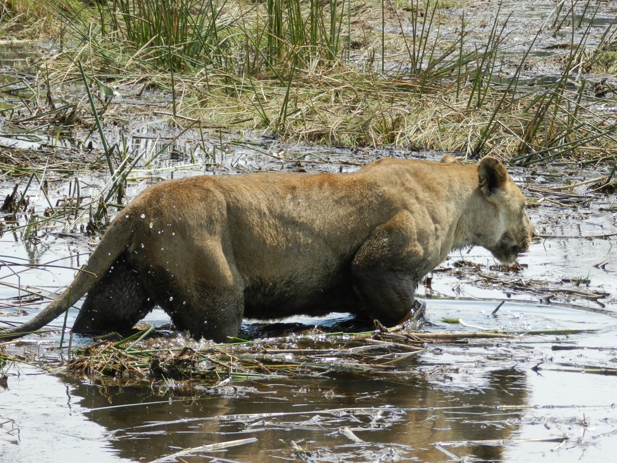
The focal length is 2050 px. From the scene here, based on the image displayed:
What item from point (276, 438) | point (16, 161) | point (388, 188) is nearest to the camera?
point (276, 438)

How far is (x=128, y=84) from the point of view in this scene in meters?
25.8

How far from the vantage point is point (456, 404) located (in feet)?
33.9

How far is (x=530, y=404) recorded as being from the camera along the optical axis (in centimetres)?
1038

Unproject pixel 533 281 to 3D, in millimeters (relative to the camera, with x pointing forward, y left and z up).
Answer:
(15248, -1674, -373)

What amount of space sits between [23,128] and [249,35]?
6.31 meters

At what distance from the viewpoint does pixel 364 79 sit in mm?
23965

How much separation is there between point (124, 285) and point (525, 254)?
5871 millimetres

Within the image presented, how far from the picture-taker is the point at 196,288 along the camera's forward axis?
11.3 meters

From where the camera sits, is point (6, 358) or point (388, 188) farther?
point (388, 188)

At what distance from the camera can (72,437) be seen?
28.8 feet

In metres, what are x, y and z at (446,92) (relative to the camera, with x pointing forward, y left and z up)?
(24.12, -1.63, 1.63)

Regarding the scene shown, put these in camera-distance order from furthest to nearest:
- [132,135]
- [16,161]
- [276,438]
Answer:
[132,135] → [16,161] → [276,438]

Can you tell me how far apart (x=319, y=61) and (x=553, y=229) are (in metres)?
7.28

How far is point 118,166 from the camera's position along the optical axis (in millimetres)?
17338

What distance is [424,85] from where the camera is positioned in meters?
24.1

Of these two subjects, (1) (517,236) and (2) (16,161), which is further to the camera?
(2) (16,161)

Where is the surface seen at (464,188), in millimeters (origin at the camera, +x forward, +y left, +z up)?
(14267, -1085, 299)

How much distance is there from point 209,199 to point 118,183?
493 cm

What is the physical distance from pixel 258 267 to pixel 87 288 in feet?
4.18

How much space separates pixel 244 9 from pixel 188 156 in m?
10.6

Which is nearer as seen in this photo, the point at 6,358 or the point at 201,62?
the point at 6,358

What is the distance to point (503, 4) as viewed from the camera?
148 ft
